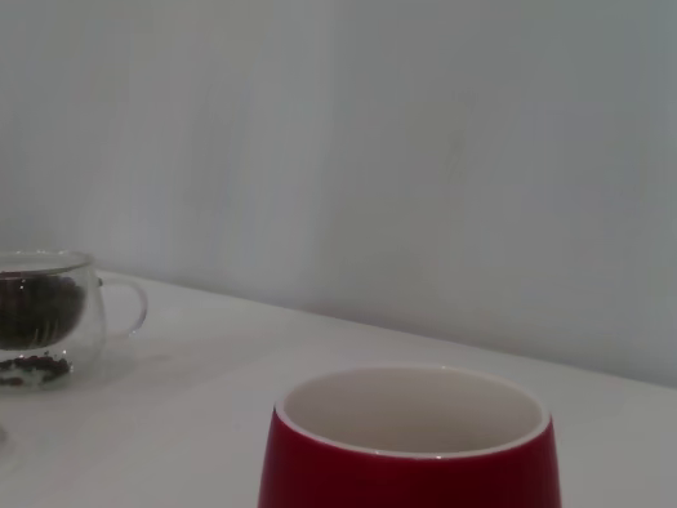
Q: Find the depth of the beans seen at (21, 308). Give it in mm.
A: about 471 mm
Q: distance the surface at (22, 5) and the beans seen at (21, 308)
Give it in mm.
A: about 439 mm
Q: Tell me whether the surface at (591, 12) is closer to the camera than the surface at (163, 19).
A: yes
